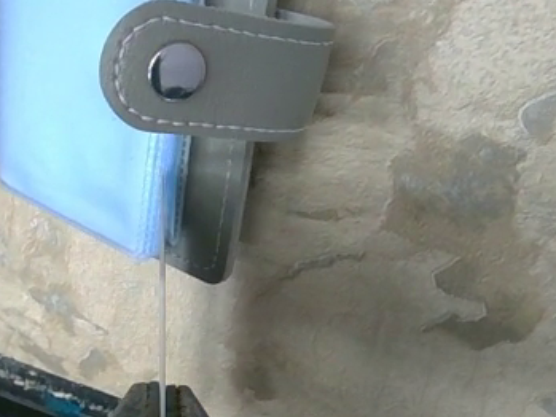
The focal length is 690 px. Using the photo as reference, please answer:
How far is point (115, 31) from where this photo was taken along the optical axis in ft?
0.374

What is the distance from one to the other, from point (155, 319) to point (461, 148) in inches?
3.78

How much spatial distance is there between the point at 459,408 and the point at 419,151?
0.061m

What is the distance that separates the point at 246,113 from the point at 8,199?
107mm

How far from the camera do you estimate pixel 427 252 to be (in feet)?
0.508

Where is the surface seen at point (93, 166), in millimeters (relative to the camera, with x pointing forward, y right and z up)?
(153, -42, 10)

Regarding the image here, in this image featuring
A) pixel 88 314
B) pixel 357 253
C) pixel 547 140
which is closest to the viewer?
pixel 547 140

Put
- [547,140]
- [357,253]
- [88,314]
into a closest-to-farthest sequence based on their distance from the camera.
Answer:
[547,140] < [357,253] < [88,314]

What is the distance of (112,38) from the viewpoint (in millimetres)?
114

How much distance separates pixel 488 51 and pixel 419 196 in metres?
0.031

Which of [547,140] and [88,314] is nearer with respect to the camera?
[547,140]

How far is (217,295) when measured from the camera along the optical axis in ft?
0.597

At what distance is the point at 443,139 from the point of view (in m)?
0.146

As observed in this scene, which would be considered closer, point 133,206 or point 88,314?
point 133,206

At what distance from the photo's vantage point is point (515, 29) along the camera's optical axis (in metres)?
0.135

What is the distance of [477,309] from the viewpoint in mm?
155

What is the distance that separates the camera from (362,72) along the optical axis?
14.8cm

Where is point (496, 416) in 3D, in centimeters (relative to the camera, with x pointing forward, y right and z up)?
(16.1, 4.9, -4.7)

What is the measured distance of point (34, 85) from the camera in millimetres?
156

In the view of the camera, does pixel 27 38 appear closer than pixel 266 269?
Yes

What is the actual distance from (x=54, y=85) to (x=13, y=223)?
70 mm

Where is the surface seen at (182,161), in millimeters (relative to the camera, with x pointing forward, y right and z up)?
(146, -20, 10)
